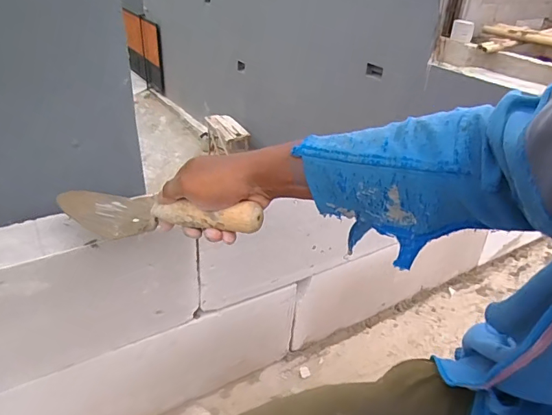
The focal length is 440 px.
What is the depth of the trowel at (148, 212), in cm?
52.7
